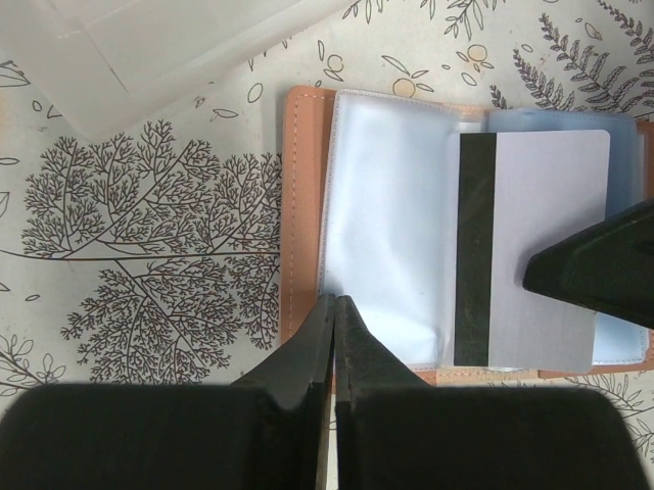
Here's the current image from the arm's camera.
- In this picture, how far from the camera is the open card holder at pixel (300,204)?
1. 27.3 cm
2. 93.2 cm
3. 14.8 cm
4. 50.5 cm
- 3. 14.8 cm
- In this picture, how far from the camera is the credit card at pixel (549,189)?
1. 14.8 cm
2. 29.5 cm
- 1. 14.8 cm
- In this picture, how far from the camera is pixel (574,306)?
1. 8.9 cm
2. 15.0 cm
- 2. 15.0 cm
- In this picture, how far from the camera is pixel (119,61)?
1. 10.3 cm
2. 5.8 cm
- 1. 10.3 cm
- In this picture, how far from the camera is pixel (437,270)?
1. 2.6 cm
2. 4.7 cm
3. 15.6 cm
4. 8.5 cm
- 3. 15.6 cm
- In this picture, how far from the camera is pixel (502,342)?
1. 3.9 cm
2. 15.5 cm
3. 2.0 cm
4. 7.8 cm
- 2. 15.5 cm
